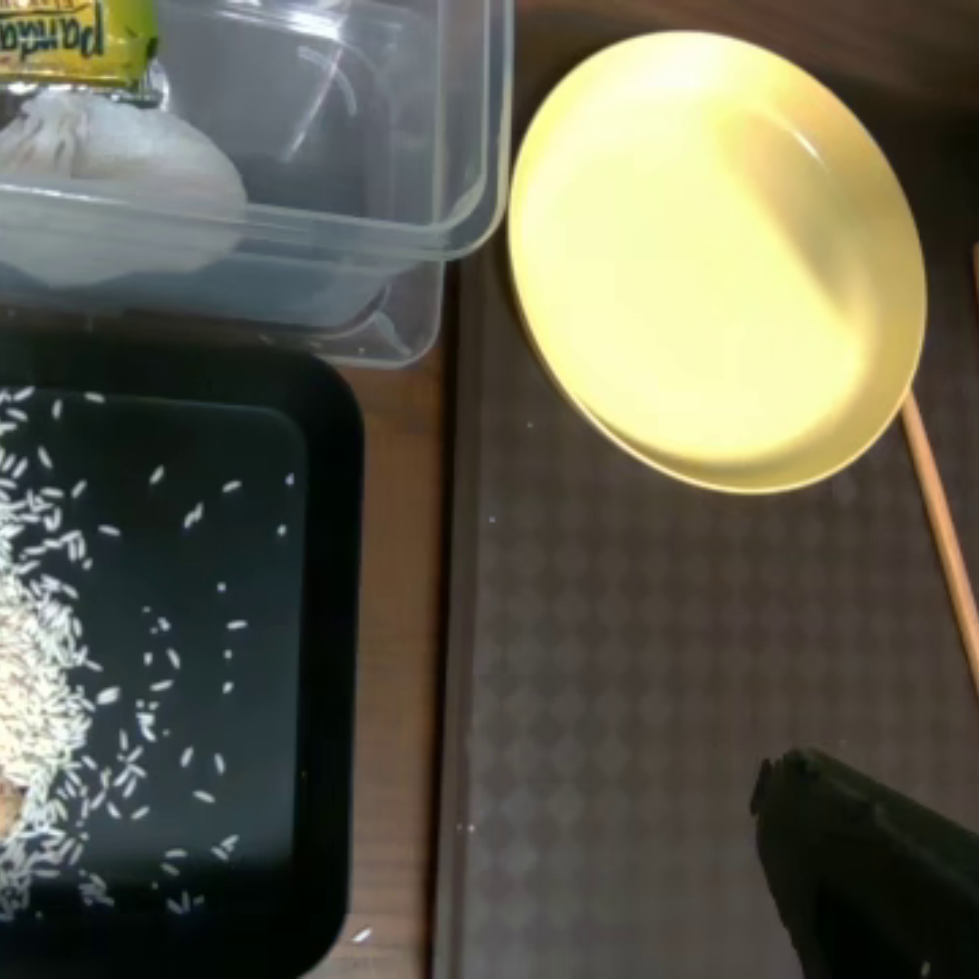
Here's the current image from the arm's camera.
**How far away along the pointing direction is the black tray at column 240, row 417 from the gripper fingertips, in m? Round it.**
0.22 meters or so.

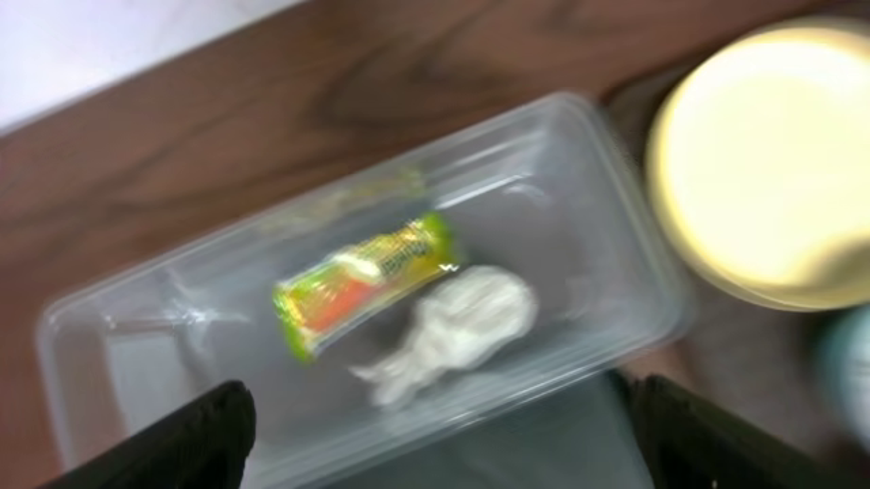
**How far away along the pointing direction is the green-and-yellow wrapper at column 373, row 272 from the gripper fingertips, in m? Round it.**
0.20 meters or so.

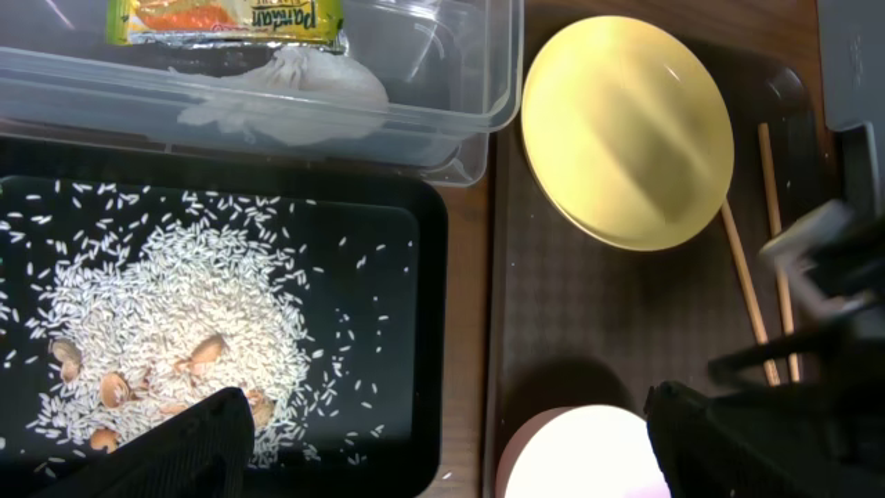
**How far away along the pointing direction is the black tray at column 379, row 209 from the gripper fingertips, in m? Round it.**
0.22 meters or so.

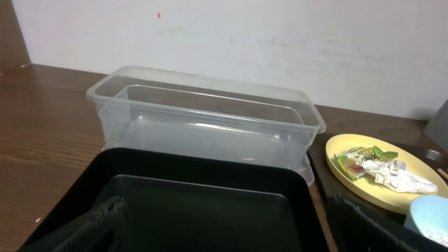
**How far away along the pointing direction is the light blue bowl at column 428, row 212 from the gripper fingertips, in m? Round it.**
0.14 meters or so.

